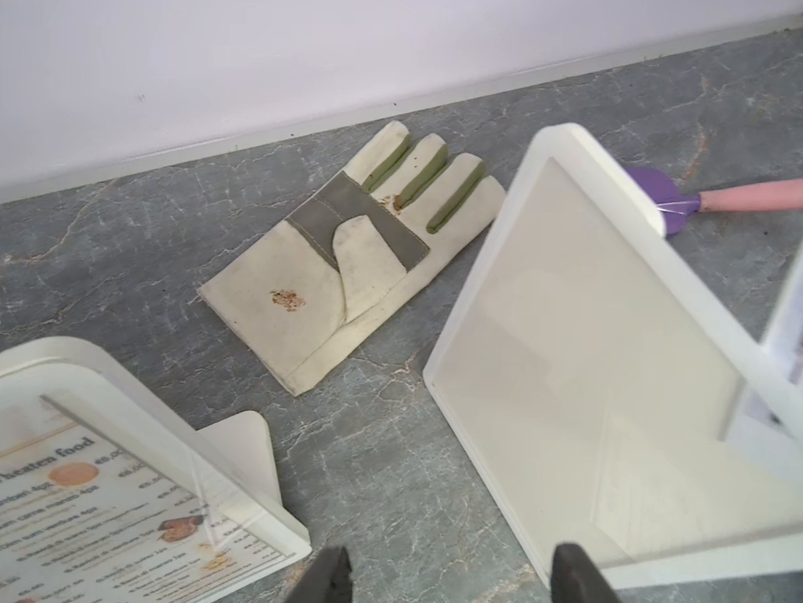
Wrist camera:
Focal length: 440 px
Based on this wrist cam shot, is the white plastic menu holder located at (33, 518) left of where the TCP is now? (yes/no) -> yes
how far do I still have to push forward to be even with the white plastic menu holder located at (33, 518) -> 5.6 centimetres
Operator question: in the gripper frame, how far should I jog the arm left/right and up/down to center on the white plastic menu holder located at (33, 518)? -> 15.7 centimetres left, 5.0 centimetres down
